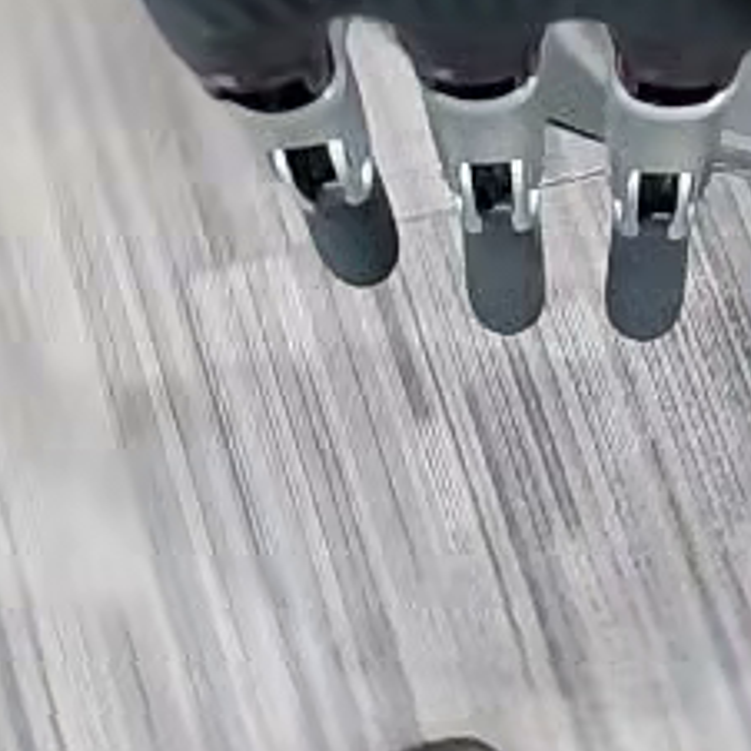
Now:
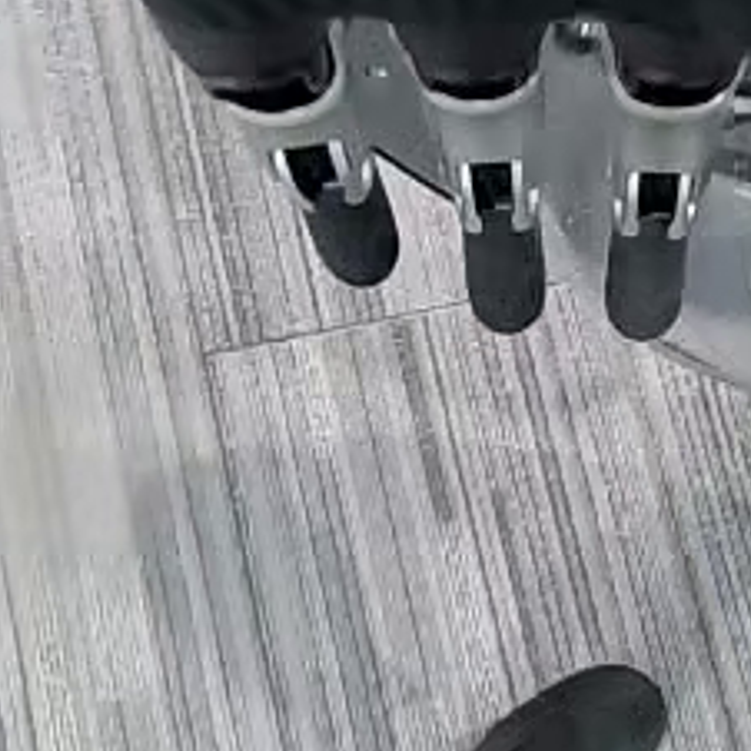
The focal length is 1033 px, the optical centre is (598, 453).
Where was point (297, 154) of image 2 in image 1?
on the gripper
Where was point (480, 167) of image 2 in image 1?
on the gripper
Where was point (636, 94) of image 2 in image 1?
on the gripper
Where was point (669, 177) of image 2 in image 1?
on the gripper
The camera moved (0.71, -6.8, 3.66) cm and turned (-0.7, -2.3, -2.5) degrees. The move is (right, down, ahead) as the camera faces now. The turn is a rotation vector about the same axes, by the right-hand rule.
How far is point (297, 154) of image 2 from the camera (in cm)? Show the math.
Same point in image 1: it moves with the camera, so can't triangulate
Estimated depth ~ 15.4 cm
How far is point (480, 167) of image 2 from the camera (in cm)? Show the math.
Same point in image 1: it moves with the camera, so can't triangulate
Estimated depth ~ 16.0 cm
